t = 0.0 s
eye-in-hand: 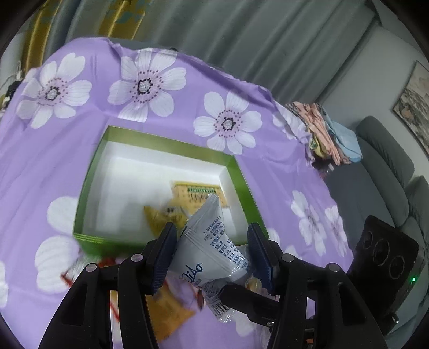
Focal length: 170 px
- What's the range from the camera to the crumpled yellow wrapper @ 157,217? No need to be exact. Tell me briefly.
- Estimated at 9 inches.
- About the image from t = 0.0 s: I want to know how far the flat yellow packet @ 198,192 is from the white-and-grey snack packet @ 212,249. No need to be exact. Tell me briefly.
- About 9 inches apart.
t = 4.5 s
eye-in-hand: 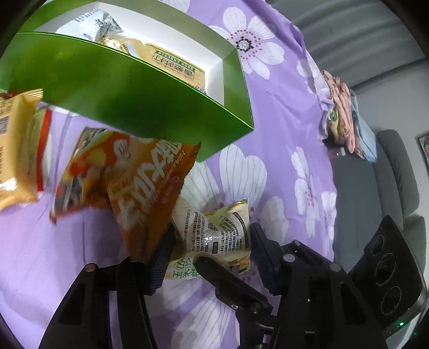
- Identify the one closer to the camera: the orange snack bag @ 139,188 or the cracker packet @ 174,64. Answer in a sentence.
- The orange snack bag is closer to the camera.
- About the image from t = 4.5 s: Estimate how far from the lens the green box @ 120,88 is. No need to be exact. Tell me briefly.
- Close to 3 inches.
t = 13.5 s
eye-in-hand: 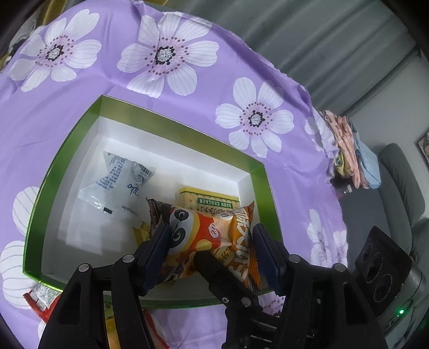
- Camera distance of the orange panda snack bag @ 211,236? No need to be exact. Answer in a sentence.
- I'd say 4 inches.
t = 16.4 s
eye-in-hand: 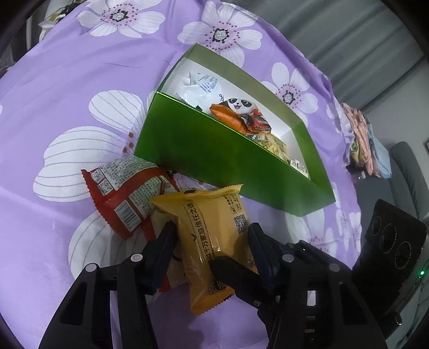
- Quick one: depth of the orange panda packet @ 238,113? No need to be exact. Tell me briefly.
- Approximately 8 inches.
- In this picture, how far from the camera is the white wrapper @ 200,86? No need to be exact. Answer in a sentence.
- Its depth is about 7 inches.
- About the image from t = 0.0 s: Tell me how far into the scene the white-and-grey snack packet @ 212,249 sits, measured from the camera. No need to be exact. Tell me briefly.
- Estimated at 4 inches.
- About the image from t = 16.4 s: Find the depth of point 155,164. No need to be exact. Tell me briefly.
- Maybe 6 inches.
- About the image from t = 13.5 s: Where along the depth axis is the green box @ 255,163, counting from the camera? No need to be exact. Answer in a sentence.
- Its depth is about 11 inches.
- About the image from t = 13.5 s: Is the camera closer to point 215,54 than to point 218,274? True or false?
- False.
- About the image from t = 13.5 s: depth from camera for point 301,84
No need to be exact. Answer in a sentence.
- The depth is 31 inches.
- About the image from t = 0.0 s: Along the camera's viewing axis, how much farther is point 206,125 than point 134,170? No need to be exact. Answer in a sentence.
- Point 206,125 is farther by 9 inches.
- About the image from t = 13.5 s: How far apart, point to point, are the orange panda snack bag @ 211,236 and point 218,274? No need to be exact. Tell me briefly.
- Approximately 1 inch.
